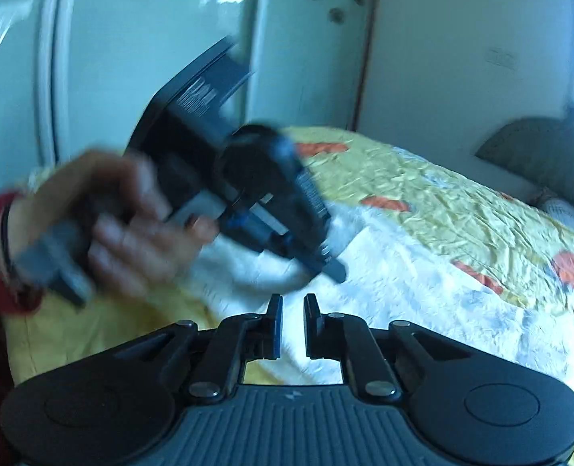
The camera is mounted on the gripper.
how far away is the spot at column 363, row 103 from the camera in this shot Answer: ~162.3 centimetres
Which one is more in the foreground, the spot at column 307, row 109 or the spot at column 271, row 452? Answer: the spot at column 271, row 452
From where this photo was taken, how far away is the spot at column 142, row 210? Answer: ~14.4 centimetres
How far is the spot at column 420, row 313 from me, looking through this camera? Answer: ~23.3 centimetres
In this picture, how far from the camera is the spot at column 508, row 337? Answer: ~20.4 centimetres
